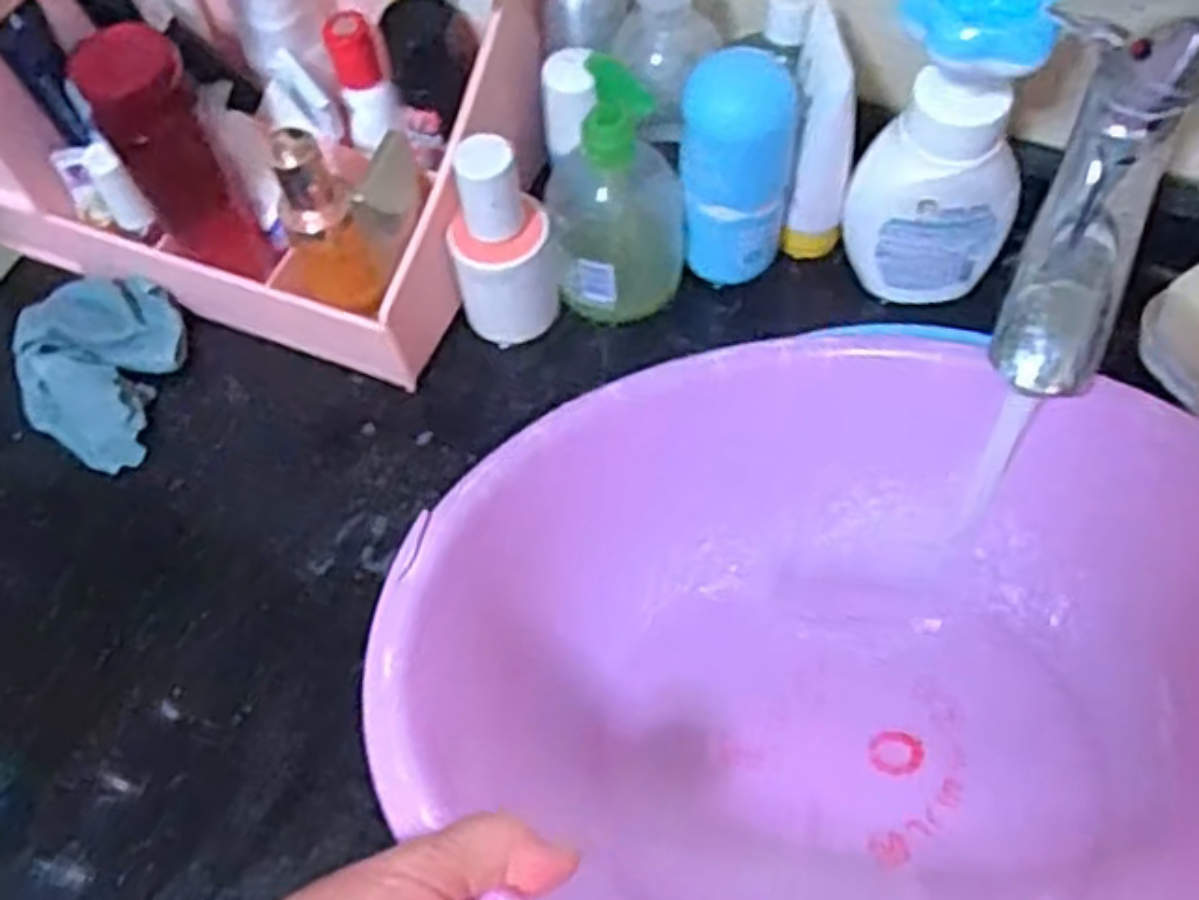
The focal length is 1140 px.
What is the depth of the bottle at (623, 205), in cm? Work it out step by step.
Edges: (587, 56), (637, 320)
Actual size ≈ 13.7 cm
Apparent size = √((637 - 587)² + (320 - 56)²) = 269 px
Distance = focal length · actual size / apparent size = 1140 · 13.7 / 269 = 58.1 cm
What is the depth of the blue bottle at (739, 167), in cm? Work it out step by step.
Edges: (742, 45), (735, 285)
Actual size ≈ 12.1 cm
Apparent size = √((742 - 735)² + (285 - 45)²) = 240 px
Distance = focal length · actual size / apparent size = 1140 · 12.1 / 240 = 57.5 cm
